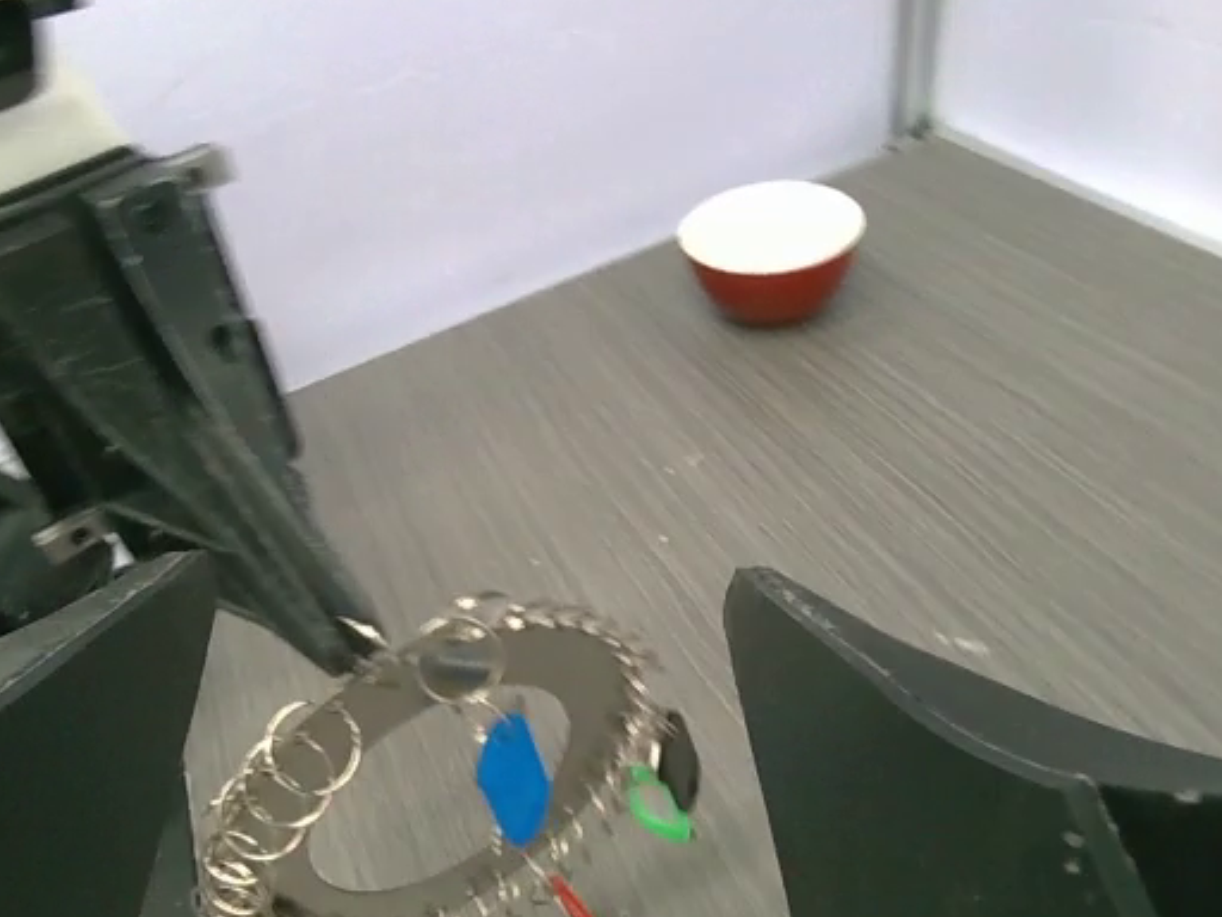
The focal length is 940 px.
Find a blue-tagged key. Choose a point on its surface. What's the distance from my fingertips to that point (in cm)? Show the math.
Where the fingertips would meet: at (463, 587), depth ≈ 14.9 cm
Blue-tagged key: at (511, 772), depth ≈ 25.3 cm
Forward = object depth - fingertip depth = 25.3 - 14.9 = 10.4 cm
Right of the fingertips ≈ 1.1 cm
Down from the fingertips ≈ 6.3 cm
Straight-line distance = √(forward² + right² + down²) = √(10.4² + 1.1² + 6.3²) = 12.2 cm
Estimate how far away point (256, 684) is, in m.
0.515
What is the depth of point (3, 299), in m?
0.200
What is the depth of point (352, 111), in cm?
69.0
